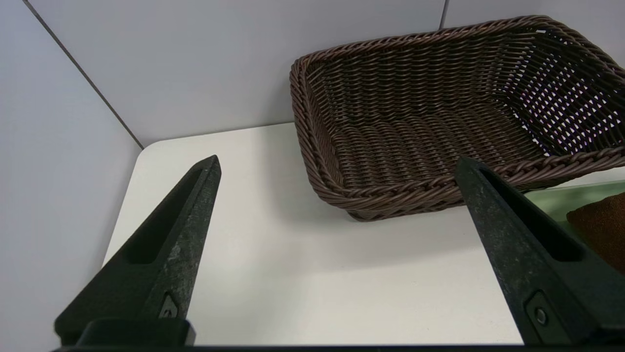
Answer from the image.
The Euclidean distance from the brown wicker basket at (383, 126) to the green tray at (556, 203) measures 197 millimeters.
